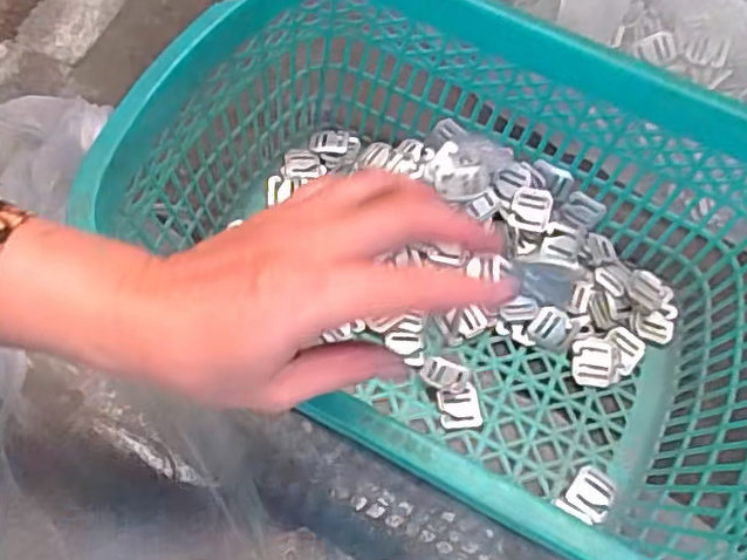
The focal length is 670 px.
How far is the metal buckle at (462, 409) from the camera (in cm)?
50.6
